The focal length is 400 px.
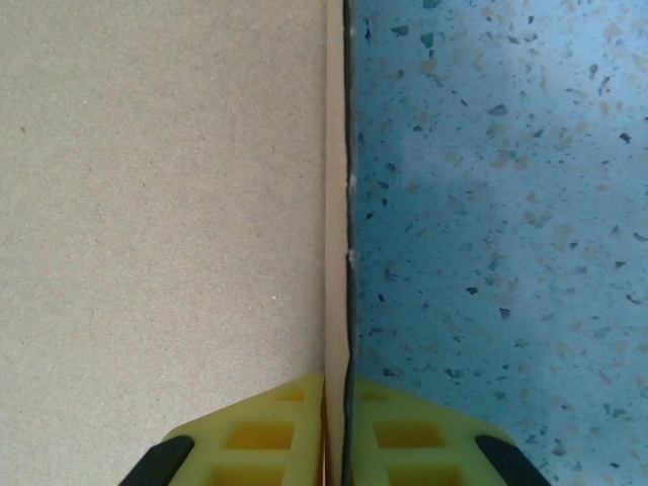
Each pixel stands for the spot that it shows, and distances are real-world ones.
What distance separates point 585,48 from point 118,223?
0.122m

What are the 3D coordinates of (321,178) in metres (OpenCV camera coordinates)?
(-0.001, -0.017, 0.097)

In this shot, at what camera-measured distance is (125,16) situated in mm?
108

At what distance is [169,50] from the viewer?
10.5 cm

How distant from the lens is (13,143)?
0.118 m

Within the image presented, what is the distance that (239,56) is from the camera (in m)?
0.100

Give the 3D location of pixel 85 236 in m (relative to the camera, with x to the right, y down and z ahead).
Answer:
(-0.070, -0.003, 0.114)

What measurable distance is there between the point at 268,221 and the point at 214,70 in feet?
0.137

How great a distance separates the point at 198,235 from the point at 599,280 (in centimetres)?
9.5

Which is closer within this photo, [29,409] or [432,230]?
[432,230]

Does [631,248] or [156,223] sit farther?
[156,223]

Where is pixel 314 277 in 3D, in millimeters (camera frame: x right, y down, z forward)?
(-3, 8, 98)

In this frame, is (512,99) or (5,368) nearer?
(512,99)

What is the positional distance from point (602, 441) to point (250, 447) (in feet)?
0.245

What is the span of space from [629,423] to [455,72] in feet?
0.277

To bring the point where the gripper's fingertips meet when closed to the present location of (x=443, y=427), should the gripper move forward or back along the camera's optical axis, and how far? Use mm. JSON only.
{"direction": "back", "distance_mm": 27}

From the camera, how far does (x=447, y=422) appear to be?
2.65 inches

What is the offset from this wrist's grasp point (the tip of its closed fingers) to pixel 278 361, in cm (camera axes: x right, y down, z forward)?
(-1.3, -0.5, 0.9)

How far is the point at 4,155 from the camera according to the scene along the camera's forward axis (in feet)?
0.391

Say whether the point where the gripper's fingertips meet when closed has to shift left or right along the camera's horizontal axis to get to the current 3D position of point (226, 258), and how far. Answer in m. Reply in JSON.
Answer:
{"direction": "left", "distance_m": 0.027}

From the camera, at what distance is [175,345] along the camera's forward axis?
10.9cm

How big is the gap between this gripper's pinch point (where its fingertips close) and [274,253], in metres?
0.037

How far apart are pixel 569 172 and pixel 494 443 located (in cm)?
5.8

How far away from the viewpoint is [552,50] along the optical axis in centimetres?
8.4

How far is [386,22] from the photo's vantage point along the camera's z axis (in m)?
0.092
